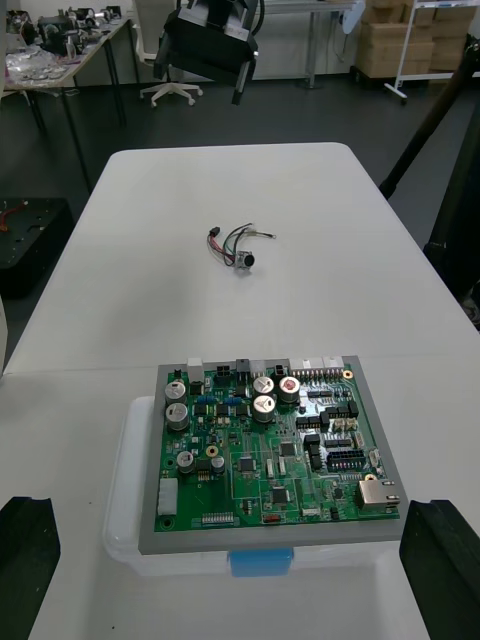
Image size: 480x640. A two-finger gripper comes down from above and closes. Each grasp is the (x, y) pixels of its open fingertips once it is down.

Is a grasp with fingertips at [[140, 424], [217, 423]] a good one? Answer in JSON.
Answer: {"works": true}

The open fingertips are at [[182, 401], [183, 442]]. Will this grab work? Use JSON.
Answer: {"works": false, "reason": "blocked"}

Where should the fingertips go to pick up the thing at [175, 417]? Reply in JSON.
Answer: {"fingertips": [[146, 431], [210, 413]]}

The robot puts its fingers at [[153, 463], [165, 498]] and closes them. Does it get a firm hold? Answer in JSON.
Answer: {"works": false, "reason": "misses"}

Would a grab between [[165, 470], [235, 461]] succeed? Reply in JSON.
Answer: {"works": true}

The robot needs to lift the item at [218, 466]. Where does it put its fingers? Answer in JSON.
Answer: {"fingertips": [[191, 499], [204, 437]]}

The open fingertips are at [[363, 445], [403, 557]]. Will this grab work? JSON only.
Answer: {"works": false, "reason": "blocked"}

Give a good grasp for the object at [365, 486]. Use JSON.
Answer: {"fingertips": [[373, 471], [392, 525]]}

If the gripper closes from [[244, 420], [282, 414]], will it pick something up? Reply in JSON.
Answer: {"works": true}

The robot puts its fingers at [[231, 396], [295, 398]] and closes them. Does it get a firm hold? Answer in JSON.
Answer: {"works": false, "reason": "blocked"}

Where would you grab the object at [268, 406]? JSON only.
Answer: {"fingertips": [[238, 412], [286, 415]]}

